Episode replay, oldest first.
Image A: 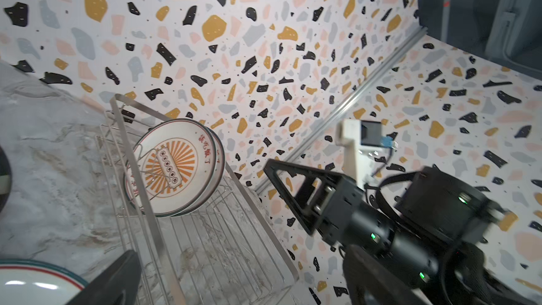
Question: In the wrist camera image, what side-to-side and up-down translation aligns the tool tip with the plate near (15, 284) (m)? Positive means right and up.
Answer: -0.200, -0.100

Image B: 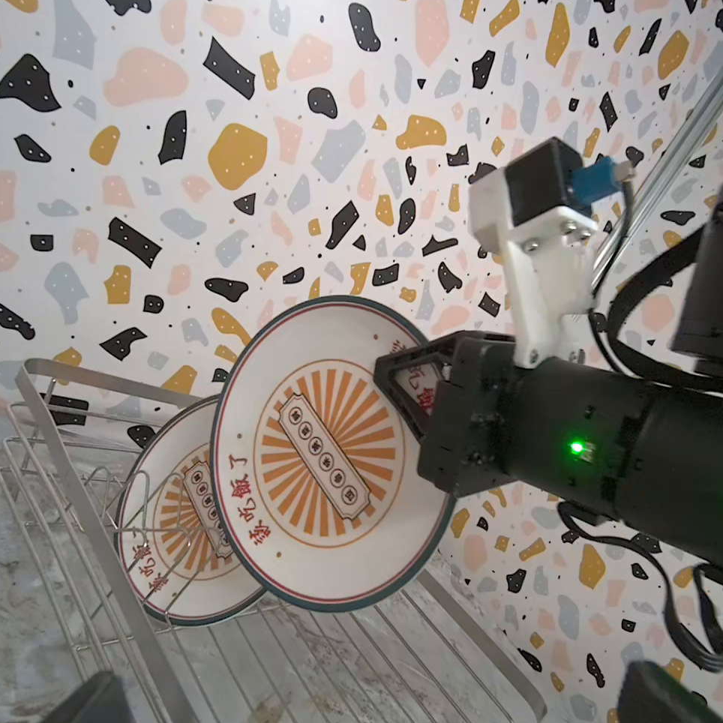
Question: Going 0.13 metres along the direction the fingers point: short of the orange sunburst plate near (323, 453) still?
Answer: yes

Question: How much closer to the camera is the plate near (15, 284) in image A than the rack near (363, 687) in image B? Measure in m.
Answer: 0.300

